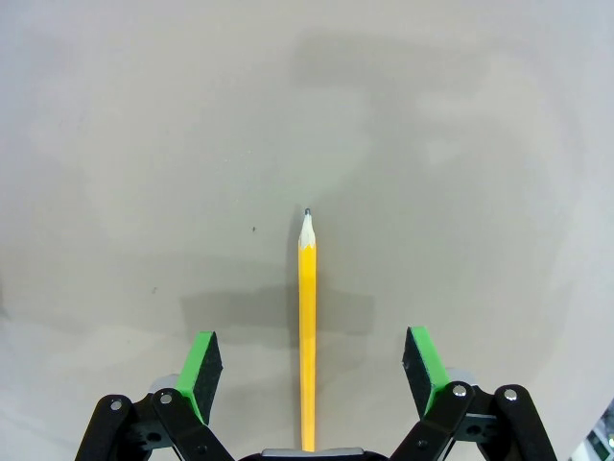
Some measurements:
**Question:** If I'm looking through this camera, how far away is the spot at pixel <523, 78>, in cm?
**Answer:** 12.6 cm

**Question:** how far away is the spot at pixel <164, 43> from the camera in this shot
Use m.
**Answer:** 0.121 m

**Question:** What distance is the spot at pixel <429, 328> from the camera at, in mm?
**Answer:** 170 mm

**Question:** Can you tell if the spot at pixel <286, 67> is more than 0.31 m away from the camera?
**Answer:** No

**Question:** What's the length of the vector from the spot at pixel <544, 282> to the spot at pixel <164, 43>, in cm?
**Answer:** 22.4 cm

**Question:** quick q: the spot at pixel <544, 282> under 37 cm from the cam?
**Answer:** Yes

